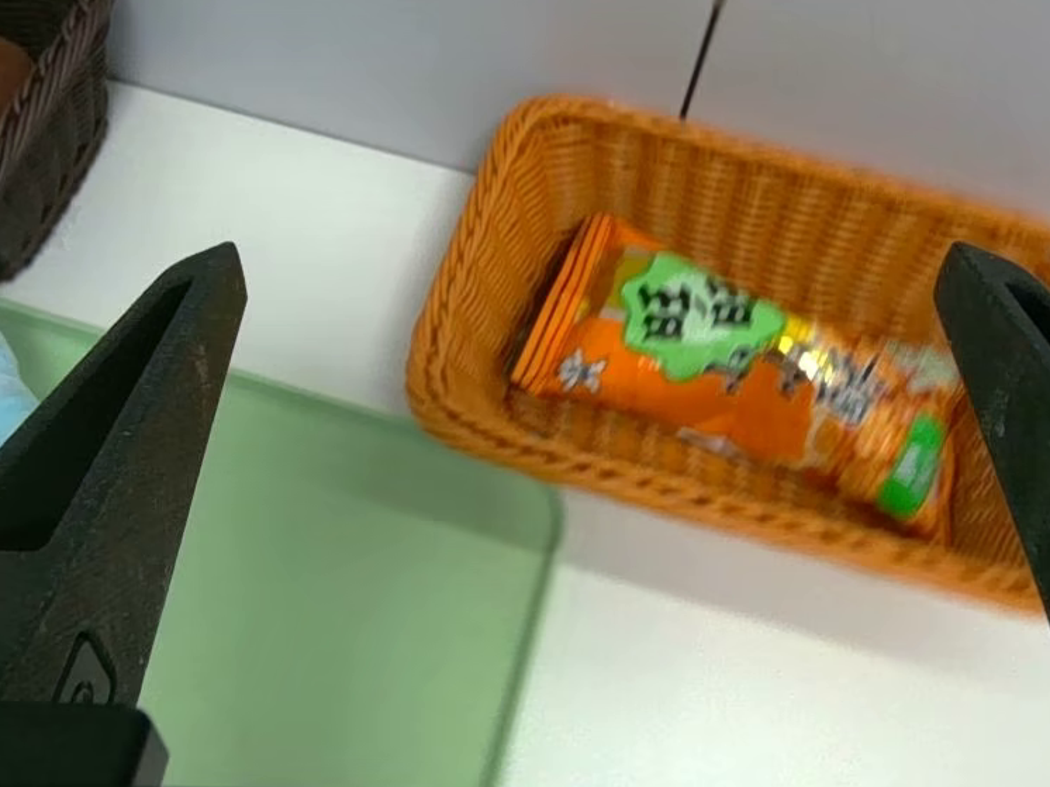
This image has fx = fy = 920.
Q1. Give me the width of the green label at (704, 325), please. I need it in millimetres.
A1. I'd put it at 68 mm.

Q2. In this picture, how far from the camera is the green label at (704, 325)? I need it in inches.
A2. Its depth is about 16.4 in.

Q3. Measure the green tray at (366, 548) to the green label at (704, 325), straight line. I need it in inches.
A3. Close to 7.4 in.

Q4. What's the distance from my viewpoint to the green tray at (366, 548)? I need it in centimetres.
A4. That's 43.0 cm.

